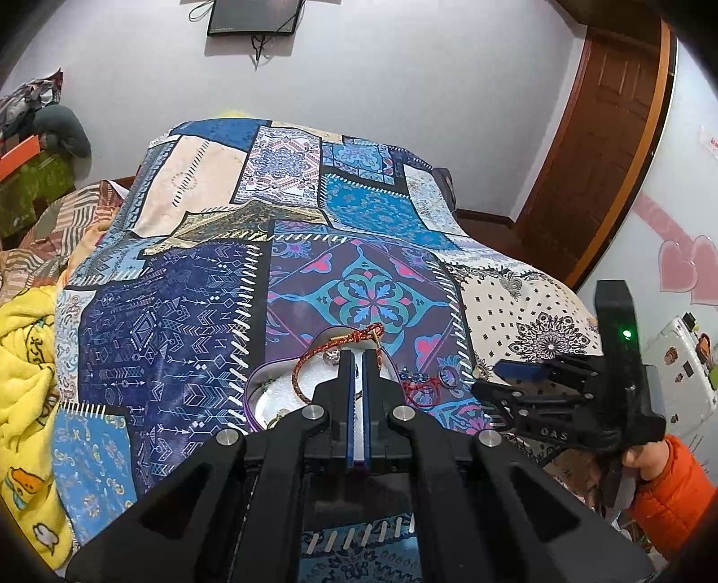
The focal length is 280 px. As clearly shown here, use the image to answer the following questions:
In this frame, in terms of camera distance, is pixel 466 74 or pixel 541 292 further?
pixel 466 74

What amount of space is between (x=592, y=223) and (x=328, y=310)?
193.7 cm

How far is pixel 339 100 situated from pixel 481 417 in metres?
1.435

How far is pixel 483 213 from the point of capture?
1.979 meters

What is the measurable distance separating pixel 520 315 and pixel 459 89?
1536 mm

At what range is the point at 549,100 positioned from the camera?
51.77 inches

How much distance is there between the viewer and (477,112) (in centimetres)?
134.3

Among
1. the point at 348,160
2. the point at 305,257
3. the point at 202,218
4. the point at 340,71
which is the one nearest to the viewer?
the point at 305,257

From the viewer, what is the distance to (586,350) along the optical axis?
0.235m

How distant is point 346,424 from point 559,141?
7.647ft

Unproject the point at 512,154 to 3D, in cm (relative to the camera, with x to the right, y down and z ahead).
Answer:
(112.2, -98.9, 162.7)

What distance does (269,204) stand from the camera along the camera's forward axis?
1.407 ft

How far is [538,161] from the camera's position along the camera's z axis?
167.1 centimetres

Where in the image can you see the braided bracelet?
(300,368)

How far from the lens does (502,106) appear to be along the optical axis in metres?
1.325

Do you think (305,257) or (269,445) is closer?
(269,445)

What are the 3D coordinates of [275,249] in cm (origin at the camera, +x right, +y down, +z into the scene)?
(-8.6, -4.1, 27.0)

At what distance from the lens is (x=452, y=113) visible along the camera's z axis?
1.327 metres
